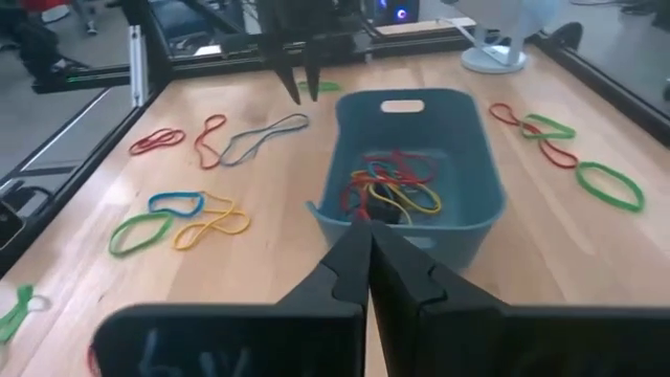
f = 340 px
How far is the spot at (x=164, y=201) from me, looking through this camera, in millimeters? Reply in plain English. From the lens, the spot at (x=164, y=201) is about 396 mm away.
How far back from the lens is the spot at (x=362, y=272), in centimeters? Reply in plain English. From the viewpoint of this photo, the spot at (x=362, y=272) is 7.2 cm away.
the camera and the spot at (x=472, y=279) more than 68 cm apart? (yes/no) No.
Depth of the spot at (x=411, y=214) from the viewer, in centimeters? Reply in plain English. In camera coordinates, the spot at (x=411, y=214) has a depth of 33.5 cm.
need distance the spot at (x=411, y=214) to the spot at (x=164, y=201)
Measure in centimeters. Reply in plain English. Taking depth into account, the spot at (x=411, y=214) and the spot at (x=164, y=201) are 28.2 cm apart.
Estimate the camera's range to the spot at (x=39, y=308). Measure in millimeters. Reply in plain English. The distance from the camera to the spot at (x=39, y=308) is 300 mm.
